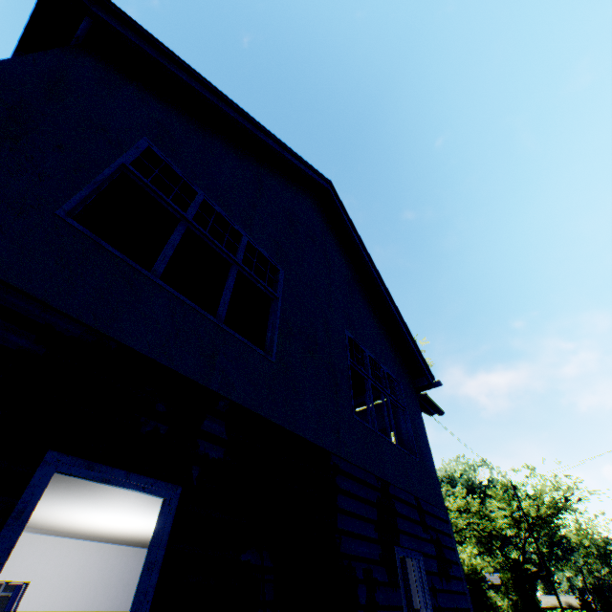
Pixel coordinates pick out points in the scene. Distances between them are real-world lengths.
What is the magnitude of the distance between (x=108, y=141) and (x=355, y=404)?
31.3ft

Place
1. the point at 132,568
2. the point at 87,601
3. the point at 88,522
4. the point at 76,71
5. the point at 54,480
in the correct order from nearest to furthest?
the point at 76,71
the point at 54,480
the point at 88,522
the point at 87,601
the point at 132,568

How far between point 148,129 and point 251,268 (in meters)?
7.01

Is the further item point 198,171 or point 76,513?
point 76,513

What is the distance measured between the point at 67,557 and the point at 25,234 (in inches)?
446

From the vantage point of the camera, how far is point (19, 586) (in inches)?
563

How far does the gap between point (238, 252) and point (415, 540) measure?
19.1ft

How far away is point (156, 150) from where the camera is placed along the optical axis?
4.21 metres

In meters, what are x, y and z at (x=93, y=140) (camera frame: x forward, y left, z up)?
(3.41, 2.37, 1.85)

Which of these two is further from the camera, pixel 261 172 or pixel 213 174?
pixel 261 172

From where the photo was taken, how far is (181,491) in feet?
8.41

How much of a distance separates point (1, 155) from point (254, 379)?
3.17 m

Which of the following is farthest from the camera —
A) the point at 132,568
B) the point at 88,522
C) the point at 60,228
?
the point at 132,568

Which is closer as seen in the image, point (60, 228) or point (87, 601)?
point (60, 228)

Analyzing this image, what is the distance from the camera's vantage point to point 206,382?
3234 millimetres

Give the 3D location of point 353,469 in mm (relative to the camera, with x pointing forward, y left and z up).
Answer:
(4781, -740, -2548)

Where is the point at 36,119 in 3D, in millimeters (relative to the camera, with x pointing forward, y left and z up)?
(2961, 2605, 1809)

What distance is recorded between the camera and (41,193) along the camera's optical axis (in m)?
2.69

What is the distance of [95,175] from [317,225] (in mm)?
6005

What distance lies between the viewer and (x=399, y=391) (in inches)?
329

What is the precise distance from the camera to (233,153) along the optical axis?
20.3 feet

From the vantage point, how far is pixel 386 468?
569 cm

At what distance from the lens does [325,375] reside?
534 centimetres
